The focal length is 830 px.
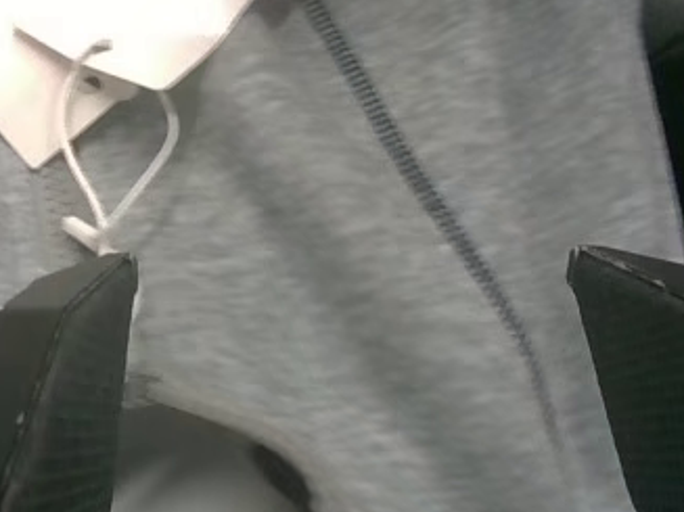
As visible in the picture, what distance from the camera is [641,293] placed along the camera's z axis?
0.296ft

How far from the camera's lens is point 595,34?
8.47 inches

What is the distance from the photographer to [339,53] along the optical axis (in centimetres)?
19.9

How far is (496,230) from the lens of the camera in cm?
19.6

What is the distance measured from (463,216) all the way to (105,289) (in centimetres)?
11.8

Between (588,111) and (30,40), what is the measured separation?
0.134 metres

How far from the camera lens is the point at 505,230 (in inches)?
7.76

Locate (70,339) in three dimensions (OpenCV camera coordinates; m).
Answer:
(-0.025, 0.008, 0.076)

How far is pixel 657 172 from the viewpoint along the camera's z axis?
0.692 ft

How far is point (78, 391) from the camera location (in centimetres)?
7.6

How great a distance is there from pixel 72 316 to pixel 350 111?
4.91 inches

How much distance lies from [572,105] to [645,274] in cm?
12.8

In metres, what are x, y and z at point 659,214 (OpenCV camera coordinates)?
(0.076, -0.010, 0.206)

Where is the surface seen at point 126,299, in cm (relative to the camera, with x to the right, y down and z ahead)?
(-2.6, 0.5, 9.8)

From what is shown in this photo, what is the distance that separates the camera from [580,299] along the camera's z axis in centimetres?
10.6

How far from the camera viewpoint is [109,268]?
0.094 metres

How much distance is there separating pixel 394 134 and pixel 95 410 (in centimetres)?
12.8
